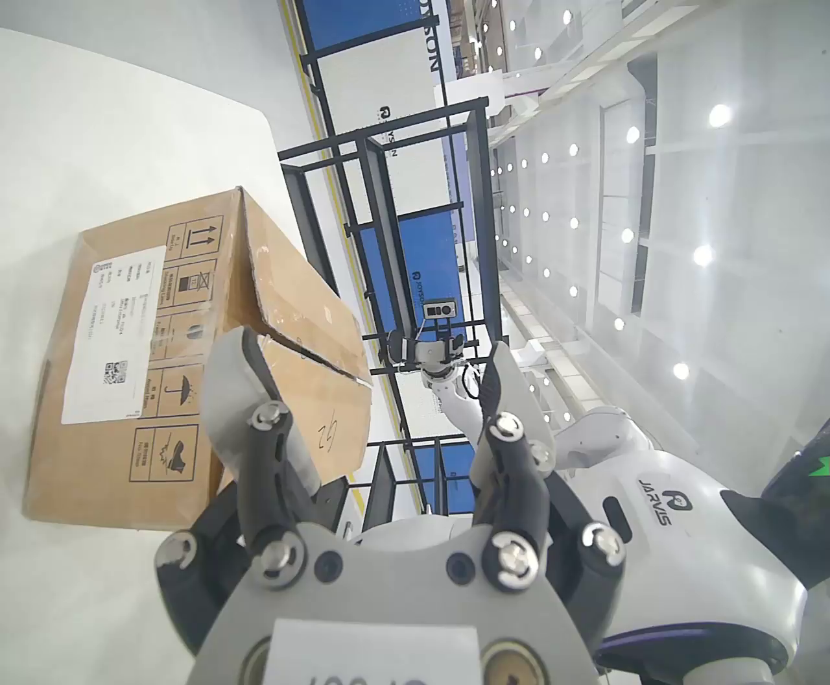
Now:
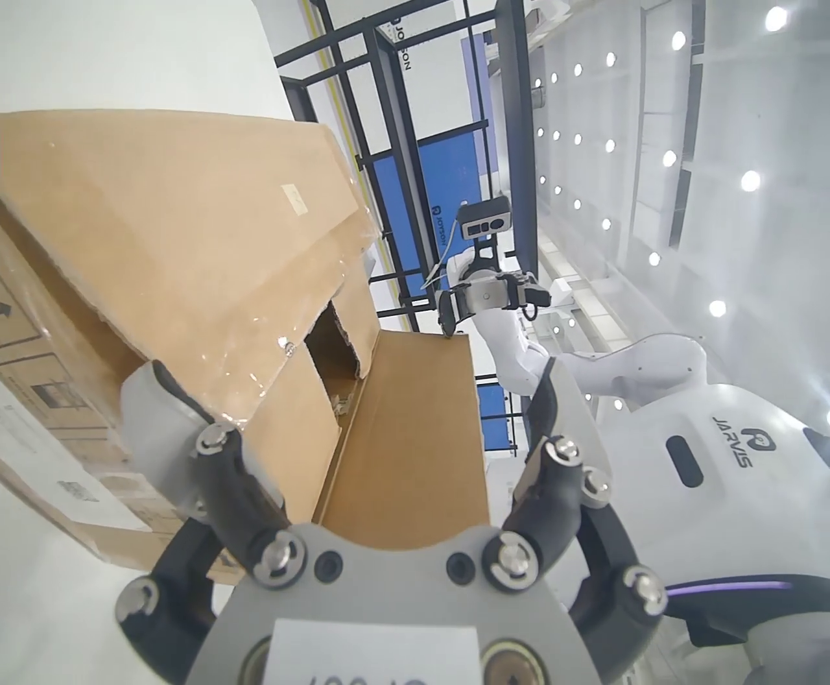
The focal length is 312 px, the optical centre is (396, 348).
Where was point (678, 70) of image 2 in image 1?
[633, 159]
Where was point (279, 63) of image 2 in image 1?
[281, 157]
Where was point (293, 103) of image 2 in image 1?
[290, 185]
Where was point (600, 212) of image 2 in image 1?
[567, 280]
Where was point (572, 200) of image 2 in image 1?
[542, 269]
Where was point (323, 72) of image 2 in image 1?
[322, 161]
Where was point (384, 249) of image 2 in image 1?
[367, 309]
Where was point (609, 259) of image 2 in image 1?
[578, 323]
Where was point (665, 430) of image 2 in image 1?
[602, 491]
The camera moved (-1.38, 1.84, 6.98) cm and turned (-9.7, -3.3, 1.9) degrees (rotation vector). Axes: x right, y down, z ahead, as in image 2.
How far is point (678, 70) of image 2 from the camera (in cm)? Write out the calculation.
In image 1: (633, 159)
Lens distortion: too large to triangulate
Depth by eye: about 299.5 cm
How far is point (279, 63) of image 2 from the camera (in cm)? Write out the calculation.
In image 1: (281, 157)
Lens distortion: too large to triangulate
Depth by eye: about 75.4 cm
